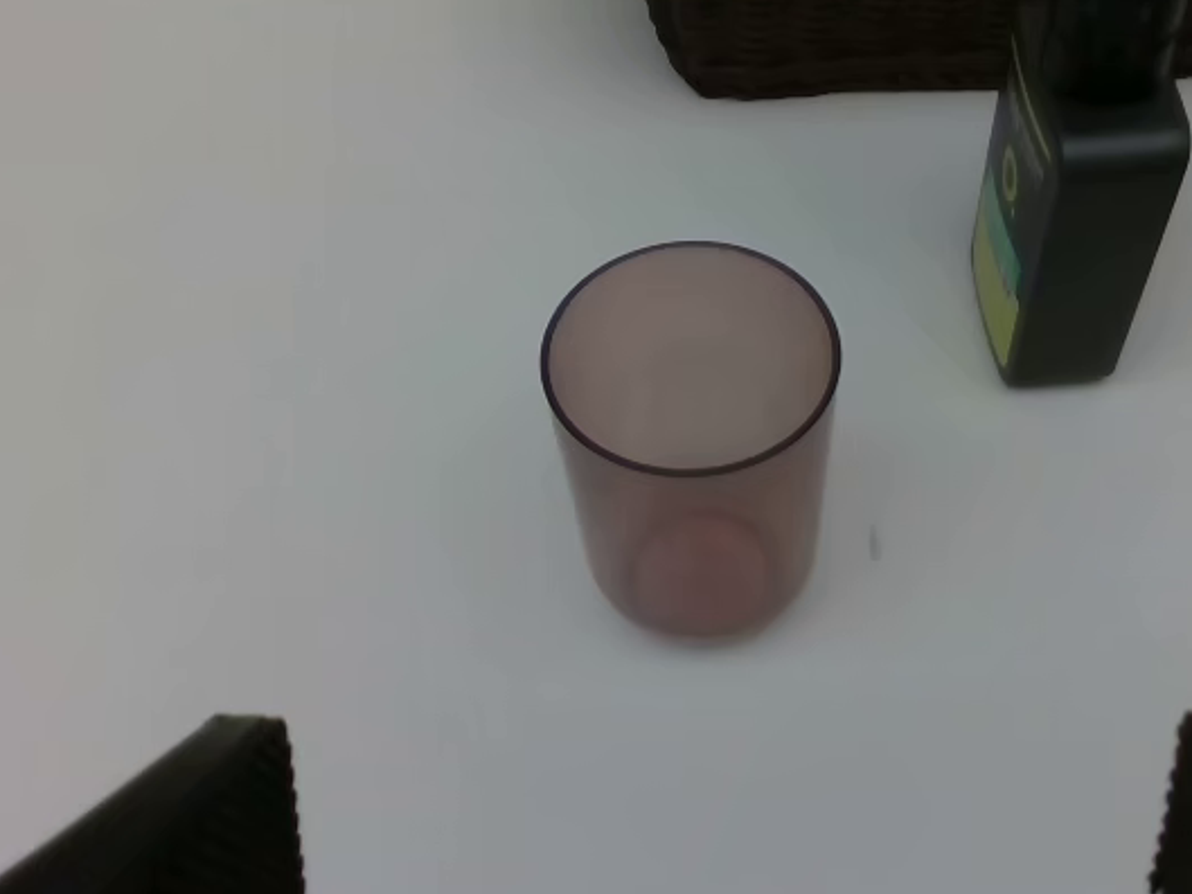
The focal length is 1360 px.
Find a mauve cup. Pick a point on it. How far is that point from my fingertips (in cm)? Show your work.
Where the fingertips would meet: pixel (732, 758), depth: about 12.4 cm
Mauve cup: pixel (690, 354), depth: about 36.2 cm
Ahead = object depth - fingertip depth = 36.2 - 12.4 = 23.8 cm
Right of the fingertips: about -0.5 cm
Down from the fingertips: about -4.9 cm
Total distance = sqrt(ahead^2 + right^2 + down^2) = sqrt(23.8^2 + (-0.5)^2 + (-4.9)^2) = 24.3 cm
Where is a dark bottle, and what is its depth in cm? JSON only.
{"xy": [1091, 124], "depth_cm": 35.7}
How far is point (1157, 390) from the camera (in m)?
0.44
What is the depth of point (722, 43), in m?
0.49
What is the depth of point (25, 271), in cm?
45.8
